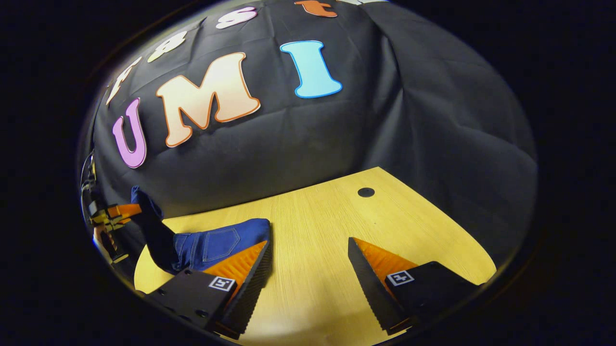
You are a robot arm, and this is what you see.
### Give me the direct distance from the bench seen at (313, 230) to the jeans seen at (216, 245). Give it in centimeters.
~28 cm

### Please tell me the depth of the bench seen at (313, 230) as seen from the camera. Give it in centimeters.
~39 cm

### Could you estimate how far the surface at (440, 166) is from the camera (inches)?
~21 in

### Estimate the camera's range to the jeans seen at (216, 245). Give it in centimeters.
~33 cm

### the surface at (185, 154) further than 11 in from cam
Yes

